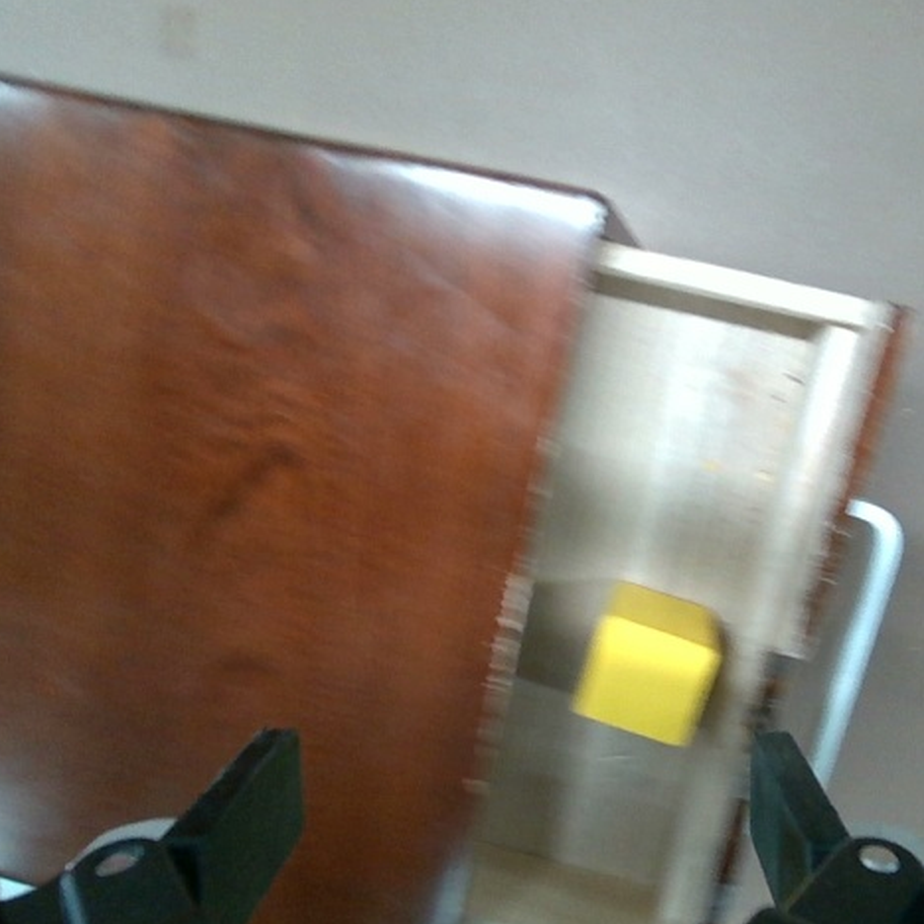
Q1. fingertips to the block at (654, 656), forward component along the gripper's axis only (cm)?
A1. 15.8 cm

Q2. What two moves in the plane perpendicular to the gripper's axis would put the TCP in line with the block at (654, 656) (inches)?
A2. right 1.7 in / down 1.3 in

